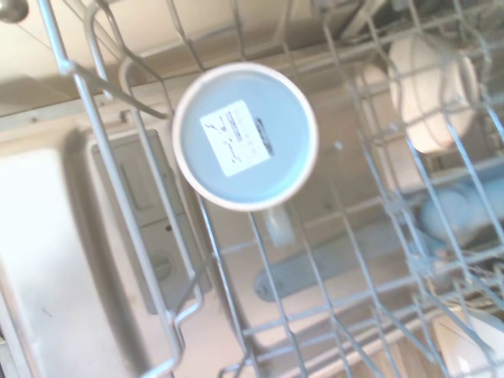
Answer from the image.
From this photo, how wide is the white barcode sticker @ (231,131) in millimetres? -> 26 mm
depth of the white barcode sticker @ (231,131)
Report lengths in millimetres. -> 256 mm
